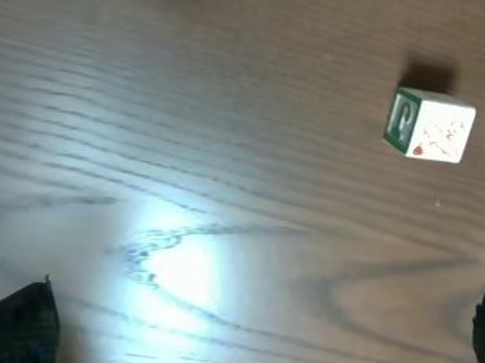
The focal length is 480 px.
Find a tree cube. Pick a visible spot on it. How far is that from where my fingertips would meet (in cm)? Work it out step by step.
Where the fingertips would meet: at (261, 311), depth ≈ 9.5 cm
Tree cube: at (431, 119), depth ≈ 23.2 cm
Forward = object depth − fingertip depth = 23.2 − 9.5 = 13.7 cm
Right of the fingertips ≈ 8.1 cm
Down from the fingertips ≈ -4.6 cm
Straight-line distance = √(forward² + right² + down²) = √(13.7² + 8.1² + (-4.6)²) = 16.6 cm
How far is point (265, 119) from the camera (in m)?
0.249
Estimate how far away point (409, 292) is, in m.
0.303
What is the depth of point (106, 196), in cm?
24.8
